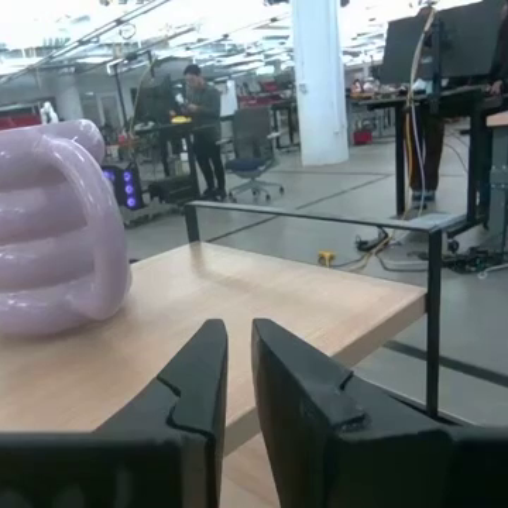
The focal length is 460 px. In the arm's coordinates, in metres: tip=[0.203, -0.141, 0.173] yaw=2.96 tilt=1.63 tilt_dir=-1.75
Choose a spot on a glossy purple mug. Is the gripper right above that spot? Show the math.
Glossy purple mug: pixel (37, 220)
Going straight down, the gripper lands at: (249, 502)
Offset right in the image ~ -0.086 m
Offset up in the image ~ 0.116 m
Image right, in the arm's axes = (cos(yaw), sin(yaw)) = (cos(2.96), sin(2.96)) = (-0.984, 0.181)
Image up, in the arm's axes = (-sin(yaw), cos(yaw)) = (-0.181, -0.984)
Move = offset right * image right + offset up * image up = -0.086 * (-0.984, 0.181) + 0.116 * (-0.181, -0.984) = (0.064, -0.130) m
Goal = tip + move = (0.203, -0.141) + (0.064, -0.130) = (0.267, -0.271) m
Distance to move = sqrt(0.064**2 + (-0.130)**2) = 0.145 m
Lined up (within 0.02 m)? 0.145 >= 0.02, so no
